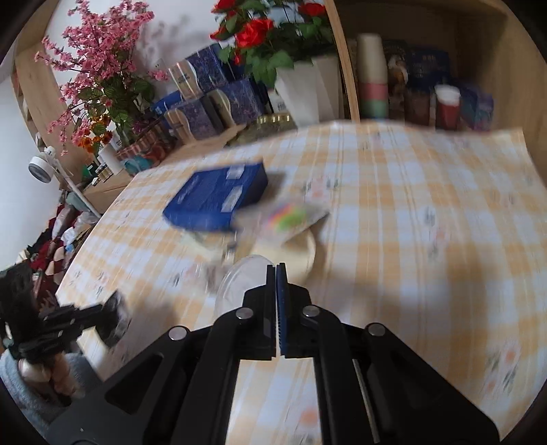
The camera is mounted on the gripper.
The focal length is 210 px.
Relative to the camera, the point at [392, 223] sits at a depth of 22.5 cm.
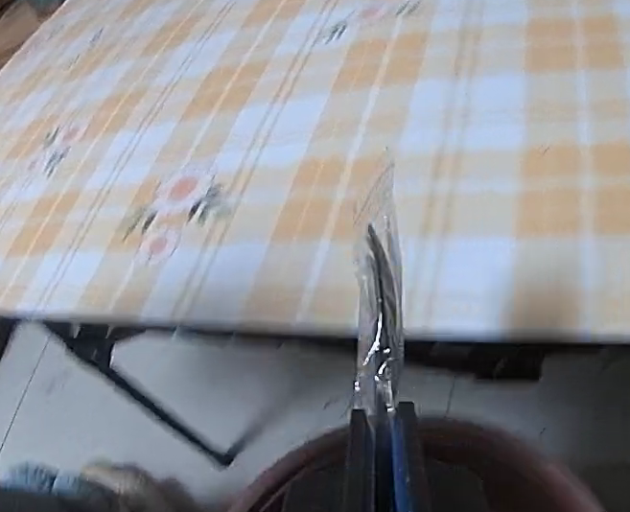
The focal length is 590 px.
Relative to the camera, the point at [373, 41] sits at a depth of 33.2 cm.
